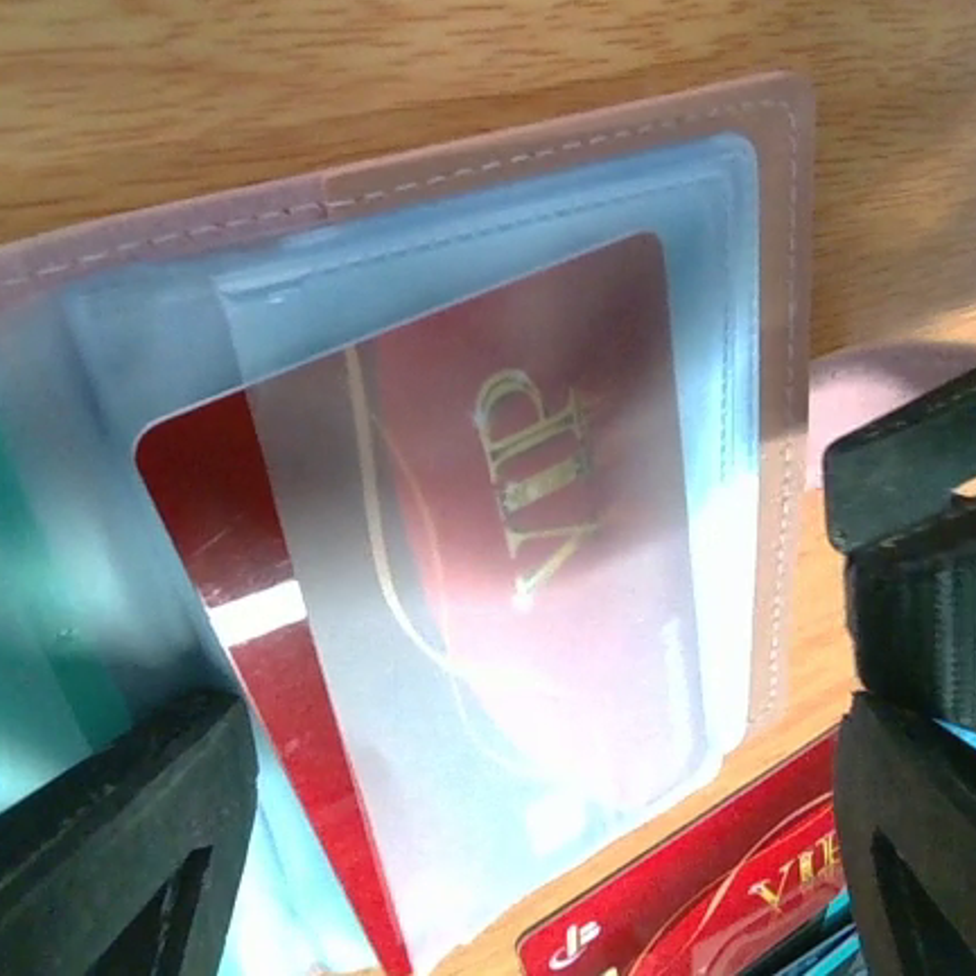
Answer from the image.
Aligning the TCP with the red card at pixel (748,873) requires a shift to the right.
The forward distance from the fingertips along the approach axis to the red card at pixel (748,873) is 0.05 metres.
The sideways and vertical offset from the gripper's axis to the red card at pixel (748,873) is 0.04 metres to the right and 0.08 metres down.
